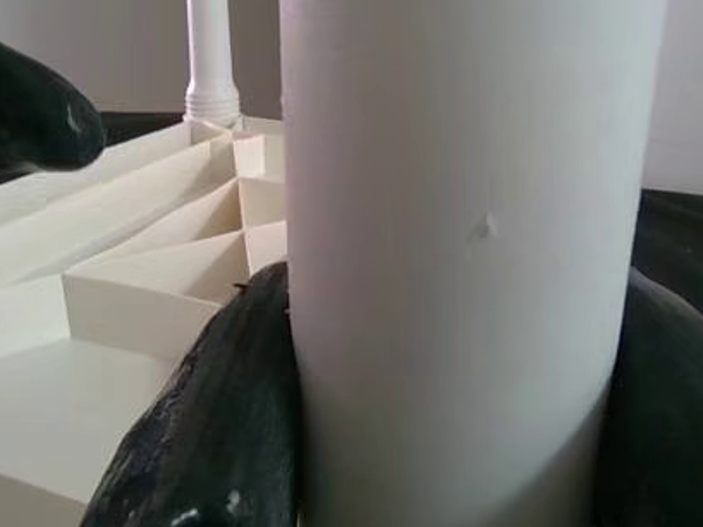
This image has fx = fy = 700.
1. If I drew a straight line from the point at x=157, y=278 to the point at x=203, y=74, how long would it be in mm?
288
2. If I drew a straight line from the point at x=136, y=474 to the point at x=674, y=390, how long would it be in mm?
48
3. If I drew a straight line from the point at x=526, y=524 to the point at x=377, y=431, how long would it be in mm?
18
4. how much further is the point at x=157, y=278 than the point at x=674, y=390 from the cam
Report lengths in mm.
284
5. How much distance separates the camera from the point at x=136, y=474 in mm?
61
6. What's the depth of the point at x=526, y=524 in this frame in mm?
69
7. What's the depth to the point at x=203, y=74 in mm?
580
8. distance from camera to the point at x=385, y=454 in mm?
67
